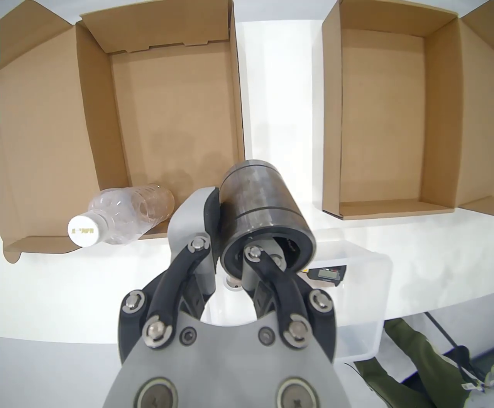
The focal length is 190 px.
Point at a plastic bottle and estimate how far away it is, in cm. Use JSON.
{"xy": [119, 216], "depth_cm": 19.4}
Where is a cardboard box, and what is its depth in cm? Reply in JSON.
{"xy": [95, 114], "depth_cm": 26.2}
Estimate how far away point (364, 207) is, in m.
0.32
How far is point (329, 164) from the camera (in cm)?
30.6
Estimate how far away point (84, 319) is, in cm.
38.6
